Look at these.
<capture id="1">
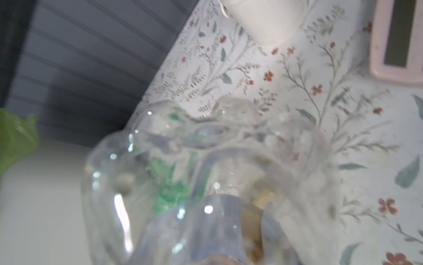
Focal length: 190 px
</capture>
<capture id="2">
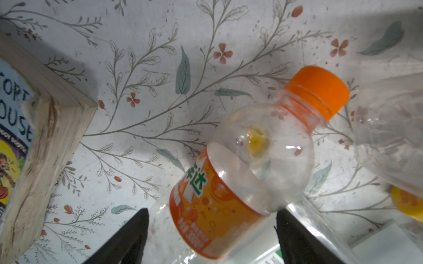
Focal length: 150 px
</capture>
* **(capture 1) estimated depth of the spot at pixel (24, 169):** 25.1 cm
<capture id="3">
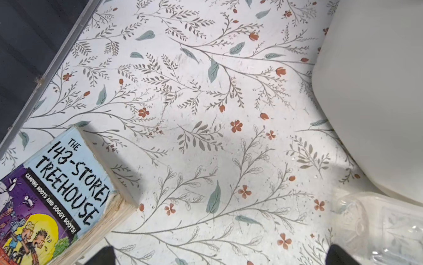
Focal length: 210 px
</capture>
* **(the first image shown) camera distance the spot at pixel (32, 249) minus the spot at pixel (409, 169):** 8.5 cm
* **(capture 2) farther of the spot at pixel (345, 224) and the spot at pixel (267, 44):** the spot at pixel (345, 224)
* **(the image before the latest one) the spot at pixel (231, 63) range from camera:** 11.8 cm
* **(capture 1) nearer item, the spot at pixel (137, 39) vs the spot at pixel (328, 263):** the spot at pixel (328, 263)
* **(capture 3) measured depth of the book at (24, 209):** 22.8 cm
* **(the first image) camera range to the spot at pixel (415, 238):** 16.1 cm
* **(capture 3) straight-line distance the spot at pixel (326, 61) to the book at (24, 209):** 35.0 cm
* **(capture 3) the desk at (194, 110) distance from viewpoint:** 29.1 cm
